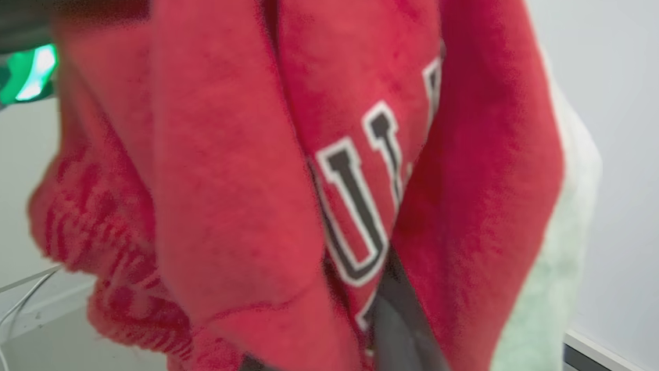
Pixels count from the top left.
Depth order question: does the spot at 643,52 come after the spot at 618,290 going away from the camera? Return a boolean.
false
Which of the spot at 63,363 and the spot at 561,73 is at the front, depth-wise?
the spot at 561,73
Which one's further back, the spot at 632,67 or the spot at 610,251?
the spot at 610,251
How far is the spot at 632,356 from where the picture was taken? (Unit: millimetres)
561 millimetres
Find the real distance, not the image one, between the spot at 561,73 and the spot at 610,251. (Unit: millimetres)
278 millimetres
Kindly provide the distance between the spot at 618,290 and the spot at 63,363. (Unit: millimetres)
888 millimetres
